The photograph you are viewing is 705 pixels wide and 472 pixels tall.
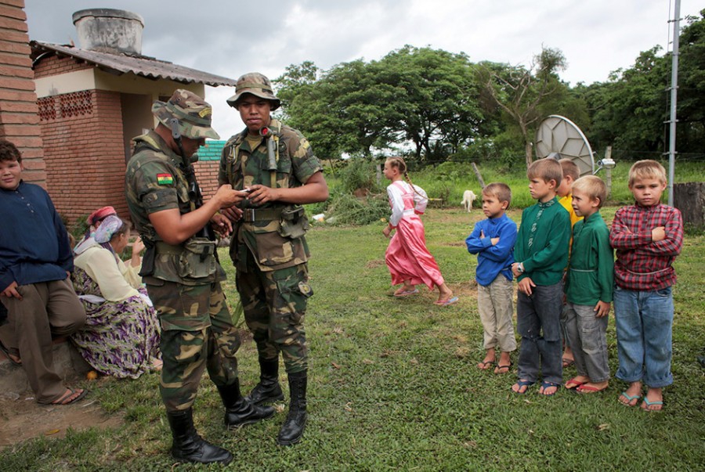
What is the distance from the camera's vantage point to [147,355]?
4.10 m

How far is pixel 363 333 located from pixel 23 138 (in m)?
3.48

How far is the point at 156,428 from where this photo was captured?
3.19 m

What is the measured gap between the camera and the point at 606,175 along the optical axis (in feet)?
47.1

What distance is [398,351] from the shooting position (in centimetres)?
437

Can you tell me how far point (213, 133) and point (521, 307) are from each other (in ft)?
8.00

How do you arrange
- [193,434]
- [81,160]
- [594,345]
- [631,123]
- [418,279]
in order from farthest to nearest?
[631,123] → [81,160] → [418,279] → [594,345] → [193,434]

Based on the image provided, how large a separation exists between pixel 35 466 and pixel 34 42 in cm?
1058

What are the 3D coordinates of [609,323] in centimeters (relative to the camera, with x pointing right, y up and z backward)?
(250, -86, -479)

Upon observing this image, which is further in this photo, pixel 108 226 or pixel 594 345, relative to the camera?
pixel 108 226

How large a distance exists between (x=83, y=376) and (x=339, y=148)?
2545cm

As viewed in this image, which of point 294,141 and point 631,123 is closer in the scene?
point 294,141

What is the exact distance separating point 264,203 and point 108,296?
1.92 meters

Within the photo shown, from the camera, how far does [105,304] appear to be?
13.0 ft

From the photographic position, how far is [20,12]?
4.23 m

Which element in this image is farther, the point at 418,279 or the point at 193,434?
the point at 418,279

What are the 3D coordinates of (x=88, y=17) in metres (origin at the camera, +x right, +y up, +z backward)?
(-6.21, 5.15, -11.57)

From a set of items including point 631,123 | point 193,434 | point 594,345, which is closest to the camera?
point 193,434

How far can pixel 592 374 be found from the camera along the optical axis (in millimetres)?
3432

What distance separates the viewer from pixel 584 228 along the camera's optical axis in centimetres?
338

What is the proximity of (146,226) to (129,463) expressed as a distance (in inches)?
54.9

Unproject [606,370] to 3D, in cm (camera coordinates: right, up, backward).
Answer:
(177, -94, -342)

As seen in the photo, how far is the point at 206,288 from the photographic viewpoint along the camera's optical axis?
9.20 feet
